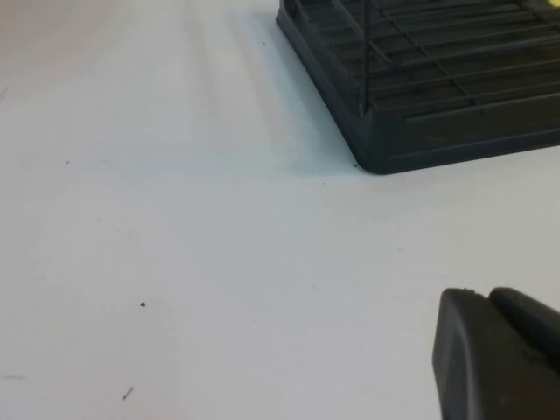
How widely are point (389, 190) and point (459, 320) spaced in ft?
0.868

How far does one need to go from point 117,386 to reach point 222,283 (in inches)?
3.08

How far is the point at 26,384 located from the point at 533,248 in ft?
0.917

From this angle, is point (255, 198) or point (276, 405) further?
point (255, 198)

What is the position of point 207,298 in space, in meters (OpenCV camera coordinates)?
(-0.037, 0.046, 0.299)

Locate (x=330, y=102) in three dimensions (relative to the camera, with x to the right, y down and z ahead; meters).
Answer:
(0.046, -0.094, 0.438)

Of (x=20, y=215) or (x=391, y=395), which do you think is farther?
(x=20, y=215)

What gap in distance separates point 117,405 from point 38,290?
101 millimetres

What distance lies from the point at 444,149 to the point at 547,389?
12.46 inches

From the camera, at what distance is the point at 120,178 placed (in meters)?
0.394

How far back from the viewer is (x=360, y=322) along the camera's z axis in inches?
10.85

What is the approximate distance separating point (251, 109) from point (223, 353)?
0.801 feet

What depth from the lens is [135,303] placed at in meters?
0.302

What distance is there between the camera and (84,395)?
0.260 metres

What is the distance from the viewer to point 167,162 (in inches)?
15.96

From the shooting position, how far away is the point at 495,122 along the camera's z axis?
36.5 cm

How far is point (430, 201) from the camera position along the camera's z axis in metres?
0.340

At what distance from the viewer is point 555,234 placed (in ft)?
1.010

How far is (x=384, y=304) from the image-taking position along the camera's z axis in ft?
0.923

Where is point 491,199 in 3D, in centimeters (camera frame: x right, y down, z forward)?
(13.5, -1.1, 33.3)
